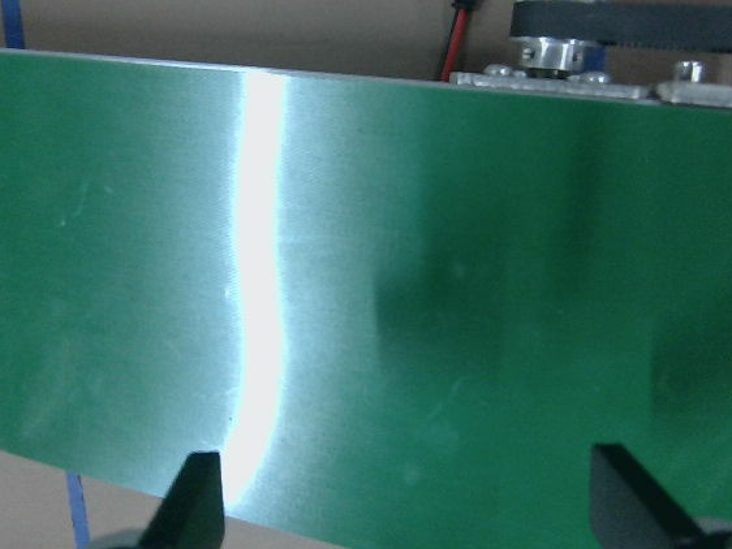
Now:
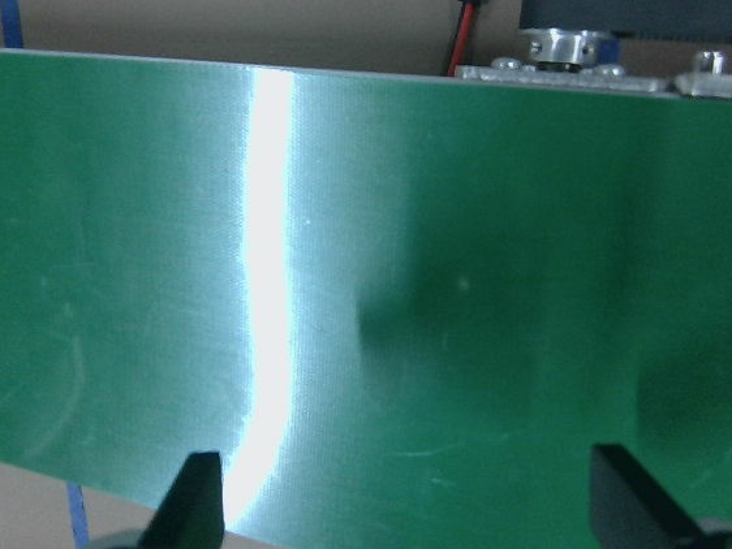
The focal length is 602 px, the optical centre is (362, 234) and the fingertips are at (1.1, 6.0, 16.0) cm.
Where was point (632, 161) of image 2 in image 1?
[617, 163]
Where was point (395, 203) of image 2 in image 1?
[391, 200]
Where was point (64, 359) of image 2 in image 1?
[56, 349]
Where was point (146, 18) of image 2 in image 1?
[144, 19]
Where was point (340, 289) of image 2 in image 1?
[335, 282]
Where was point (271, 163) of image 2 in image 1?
[266, 163]
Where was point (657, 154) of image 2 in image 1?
[640, 156]
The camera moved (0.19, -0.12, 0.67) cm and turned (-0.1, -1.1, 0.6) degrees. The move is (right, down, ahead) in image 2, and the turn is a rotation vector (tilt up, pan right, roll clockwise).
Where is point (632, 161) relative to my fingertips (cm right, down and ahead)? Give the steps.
In image 1: (617, 163)
Lens distortion: small
Without the rotation = (617, 163) rotated by (0.1, 1.1, -0.6) degrees = (630, 159)
Parallax in x = 630 - 632 = -2 px, too small to triangulate
Depth ~ 14.6 cm
Right of the camera = (x - centre x) * depth / focal length = (632 - 362) * 14.6 / 602 = 6.5 cm
Down from the camera = (y - centre y) * depth / focal length = (161 - 234) * 14.6 / 602 = -1.8 cm
From the fingertips = (right, down, depth) - fingertips = (6.5, -1.8, 14.6) - (1.1, 6.0, 16.0) = (5.4, -7.8, -1.4) cm
Between the fingers? no
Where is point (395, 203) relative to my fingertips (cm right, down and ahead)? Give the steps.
In image 1: (391, 200)
Lens distortion: small
Without the rotation = (391, 200) rotated by (0.1, 1.1, -0.6) degrees = (402, 199)
Parallax in x = 402 - 395 = 7 px, too small to triangulate
Depth ~ 16.6 cm
Right of the camera = (x - centre x) * depth / focal length = (395 - 362) * 16.6 / 602 = 0.9 cm
Down from the camera = (y - centre y) * depth / focal length = (203 - 234) * 16.6 / 602 = -0.9 cm
From the fingertips = (right, down, depth) - fingertips = (0.9, -0.9, 16.6) - (1.1, 6.0, 16.0) = (-0.2, -6.9, 0.6) cm
Between the fingers? no
